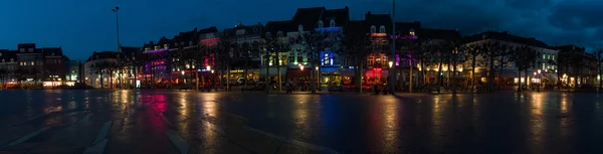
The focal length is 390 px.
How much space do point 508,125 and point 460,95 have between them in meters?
24.0

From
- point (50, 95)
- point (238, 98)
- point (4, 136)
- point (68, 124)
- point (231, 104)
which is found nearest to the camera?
point (4, 136)

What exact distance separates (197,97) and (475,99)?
21012 mm

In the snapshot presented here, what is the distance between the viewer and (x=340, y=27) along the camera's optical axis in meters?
61.7

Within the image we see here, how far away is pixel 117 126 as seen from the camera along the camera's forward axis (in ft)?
39.8

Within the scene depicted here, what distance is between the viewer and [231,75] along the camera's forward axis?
71.6m

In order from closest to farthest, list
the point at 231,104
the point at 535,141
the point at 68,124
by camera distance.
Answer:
1. the point at 535,141
2. the point at 68,124
3. the point at 231,104

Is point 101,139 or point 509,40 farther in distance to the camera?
point 509,40

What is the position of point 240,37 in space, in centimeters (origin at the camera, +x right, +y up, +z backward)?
(-1073, 692, -6944)

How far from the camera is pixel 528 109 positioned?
18.1 m

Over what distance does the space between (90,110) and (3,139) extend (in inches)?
361

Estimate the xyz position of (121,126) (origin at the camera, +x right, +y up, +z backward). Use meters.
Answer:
(-5.55, -1.52, -12.11)

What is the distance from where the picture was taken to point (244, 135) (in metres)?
10.1

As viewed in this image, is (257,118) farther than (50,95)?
No

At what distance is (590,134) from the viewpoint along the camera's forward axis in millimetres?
10086

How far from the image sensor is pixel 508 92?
142 feet

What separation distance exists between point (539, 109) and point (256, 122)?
13.5 m

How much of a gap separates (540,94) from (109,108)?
37.9 metres

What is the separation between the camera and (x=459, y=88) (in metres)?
47.9

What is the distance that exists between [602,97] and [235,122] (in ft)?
109

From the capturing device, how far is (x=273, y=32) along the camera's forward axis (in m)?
66.1

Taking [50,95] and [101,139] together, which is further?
[50,95]

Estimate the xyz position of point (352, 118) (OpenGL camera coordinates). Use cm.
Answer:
(181, -147, -1403)
